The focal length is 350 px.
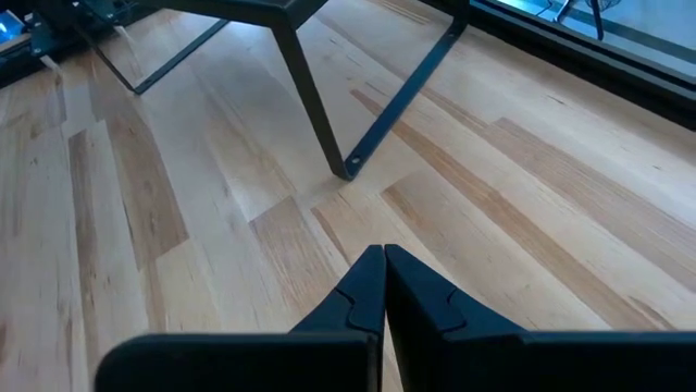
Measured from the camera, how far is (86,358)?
0.232 m

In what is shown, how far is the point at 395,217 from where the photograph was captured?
242mm

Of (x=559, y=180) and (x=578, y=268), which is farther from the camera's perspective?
(x=559, y=180)

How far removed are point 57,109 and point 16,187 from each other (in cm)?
12.9

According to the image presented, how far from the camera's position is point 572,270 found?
19.7cm

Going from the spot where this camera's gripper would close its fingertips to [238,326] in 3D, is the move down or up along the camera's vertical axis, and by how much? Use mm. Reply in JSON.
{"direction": "down", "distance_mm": 63}

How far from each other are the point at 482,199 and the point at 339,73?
196 mm

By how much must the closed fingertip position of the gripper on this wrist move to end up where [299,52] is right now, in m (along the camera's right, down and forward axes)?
(-0.039, -0.091, 0.068)

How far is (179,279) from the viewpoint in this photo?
252 mm

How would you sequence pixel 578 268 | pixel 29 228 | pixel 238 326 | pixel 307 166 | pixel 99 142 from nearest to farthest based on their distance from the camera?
pixel 578 268
pixel 238 326
pixel 307 166
pixel 29 228
pixel 99 142

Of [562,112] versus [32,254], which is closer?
[562,112]

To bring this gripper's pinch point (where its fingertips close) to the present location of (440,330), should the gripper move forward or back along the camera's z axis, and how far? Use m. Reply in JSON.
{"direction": "back", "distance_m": 0.051}

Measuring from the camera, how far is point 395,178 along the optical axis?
260mm

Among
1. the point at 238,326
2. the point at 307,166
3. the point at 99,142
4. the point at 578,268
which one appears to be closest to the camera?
the point at 578,268

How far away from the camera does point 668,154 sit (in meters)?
0.223

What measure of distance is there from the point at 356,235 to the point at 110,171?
26.4 cm

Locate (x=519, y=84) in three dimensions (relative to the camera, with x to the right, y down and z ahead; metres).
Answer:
(0.133, -0.092, 0.286)

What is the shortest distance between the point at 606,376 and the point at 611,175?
23.4cm

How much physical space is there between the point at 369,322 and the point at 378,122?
0.251m

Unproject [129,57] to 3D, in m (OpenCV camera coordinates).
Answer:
(-0.308, -0.190, 0.477)

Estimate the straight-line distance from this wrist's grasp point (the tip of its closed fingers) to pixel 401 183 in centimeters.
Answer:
15.2

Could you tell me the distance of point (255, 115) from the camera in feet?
1.118

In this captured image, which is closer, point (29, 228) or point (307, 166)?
point (307, 166)

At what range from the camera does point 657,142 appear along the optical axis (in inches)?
9.02

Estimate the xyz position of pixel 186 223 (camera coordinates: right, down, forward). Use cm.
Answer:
(-13.5, 2.1, 28.1)

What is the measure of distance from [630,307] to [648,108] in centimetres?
14.8

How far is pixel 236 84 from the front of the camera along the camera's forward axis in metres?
0.379
